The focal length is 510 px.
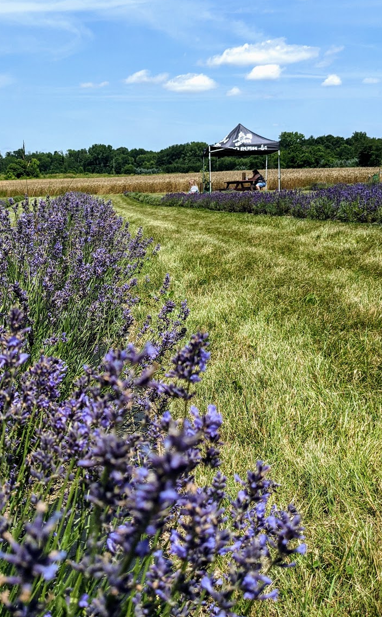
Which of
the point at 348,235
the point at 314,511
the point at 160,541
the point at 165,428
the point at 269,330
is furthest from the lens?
the point at 348,235

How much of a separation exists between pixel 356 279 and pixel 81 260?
305 centimetres

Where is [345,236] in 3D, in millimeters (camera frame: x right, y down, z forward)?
(2598, -1213, 8539)

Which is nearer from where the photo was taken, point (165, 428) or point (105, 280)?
point (165, 428)

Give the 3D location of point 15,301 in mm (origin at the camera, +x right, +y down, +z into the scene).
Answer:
(-955, -42, 2727)

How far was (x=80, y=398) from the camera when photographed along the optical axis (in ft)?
3.93

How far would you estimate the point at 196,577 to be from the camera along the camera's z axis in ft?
3.51

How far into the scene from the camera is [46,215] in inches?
217

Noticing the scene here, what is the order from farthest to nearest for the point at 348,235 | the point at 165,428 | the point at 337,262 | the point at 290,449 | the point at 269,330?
the point at 348,235 → the point at 337,262 → the point at 269,330 → the point at 290,449 → the point at 165,428

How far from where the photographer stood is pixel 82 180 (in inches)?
1941

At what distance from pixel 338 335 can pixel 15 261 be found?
8.23 feet

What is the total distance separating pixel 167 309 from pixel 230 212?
15.1 m

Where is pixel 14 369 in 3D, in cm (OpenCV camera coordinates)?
(-39, 13, 111)

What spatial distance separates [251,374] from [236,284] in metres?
2.47

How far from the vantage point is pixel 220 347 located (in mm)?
3787

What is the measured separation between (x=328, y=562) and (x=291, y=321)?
2.62m

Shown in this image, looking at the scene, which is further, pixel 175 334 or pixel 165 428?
pixel 175 334

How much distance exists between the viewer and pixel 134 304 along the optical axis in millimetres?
4230

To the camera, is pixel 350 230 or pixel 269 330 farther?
pixel 350 230

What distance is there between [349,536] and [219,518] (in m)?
1.07

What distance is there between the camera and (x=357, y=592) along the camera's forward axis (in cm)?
166

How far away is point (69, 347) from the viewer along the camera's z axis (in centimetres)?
316

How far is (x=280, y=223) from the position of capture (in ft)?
38.1
